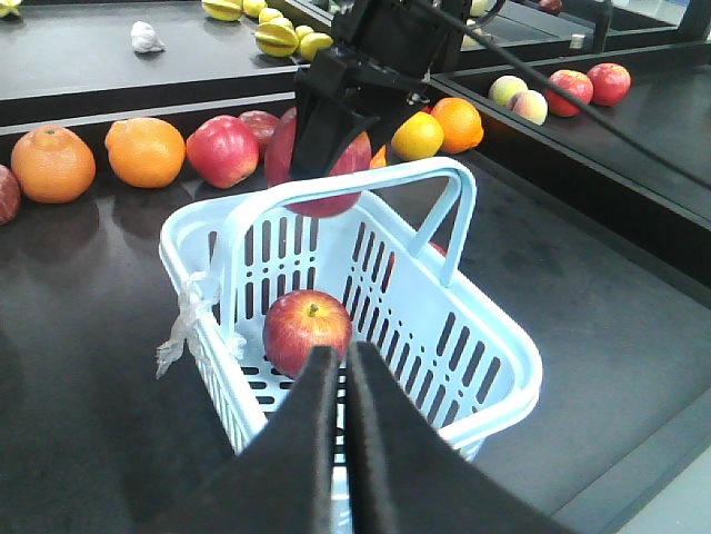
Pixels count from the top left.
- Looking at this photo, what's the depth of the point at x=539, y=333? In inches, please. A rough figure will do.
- Its depth is about 23 inches.
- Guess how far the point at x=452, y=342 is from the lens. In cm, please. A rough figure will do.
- I'd estimate 42 centimetres.
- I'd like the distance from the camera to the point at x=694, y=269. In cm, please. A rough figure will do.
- The camera is 70 centimetres from the point at x=694, y=269.
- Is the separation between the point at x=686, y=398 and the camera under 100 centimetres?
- Yes.
